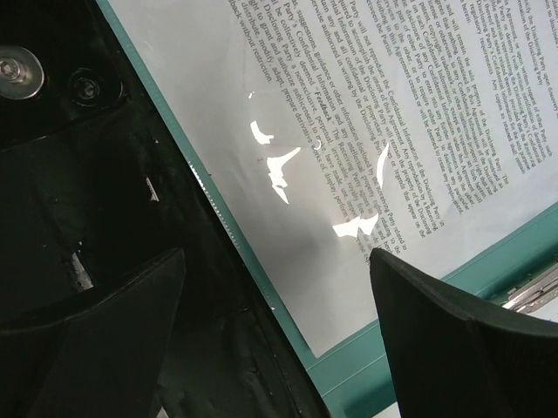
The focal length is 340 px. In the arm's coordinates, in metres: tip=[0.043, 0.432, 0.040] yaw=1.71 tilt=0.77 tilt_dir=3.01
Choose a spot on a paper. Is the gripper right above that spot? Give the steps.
Paper: pixel (353, 126)
Spot straight below the gripper: (265, 245)
Gap right in the picture ≈ 0.046 m
Gap up in the picture ≈ 0.058 m
Picture right, in the arm's axes = (cos(yaw), sin(yaw)) = (cos(1.71), sin(1.71)) = (-0.139, 0.990)
Picture up, in the arm's axes = (-sin(yaw), cos(yaw)) = (-0.990, -0.139)
Move = gap right × picture right + gap up × picture up = 0.046 × (-0.139, 0.990) + 0.058 × (-0.990, -0.139) = (-0.064, 0.037) m
Goal = tip + move = (0.043, 0.432) + (-0.064, 0.037) = (-0.021, 0.469) m
Length of the move = √((-0.064)² + 0.037²) = 0.074 m
Lined up (within 0.02 m)? 0.074 ≥ 0.02, so no
